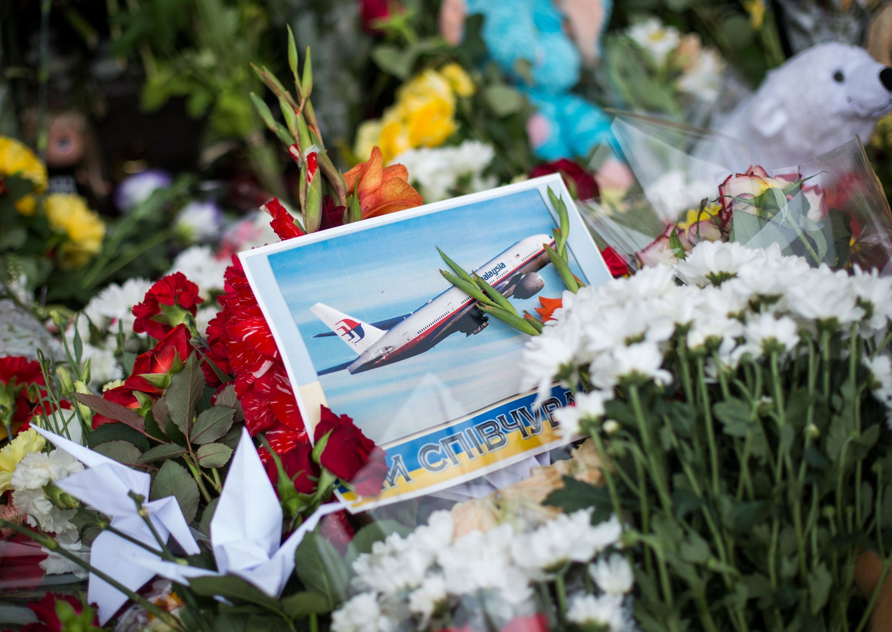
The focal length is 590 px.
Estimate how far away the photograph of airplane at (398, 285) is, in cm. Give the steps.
Edge pixels: (281, 355), (607, 267)
Physical span: about 30.4 cm
Span in the image = sqrt((607 - 281)^2 + (355 - 267)^2) = 338 px
Distance from the camera = focal length * physical span / span in the image = 590 * 30.4 / 338 = 53.1 cm
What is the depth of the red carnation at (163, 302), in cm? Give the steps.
Edge pixels: (132, 307), (197, 307)
Physical span: about 6.6 cm
Span in the image = 197 - 132 = 65 px
Distance from the camera = focal length * physical span / span in the image = 590 * 6.6 / 65 = 59.9 cm
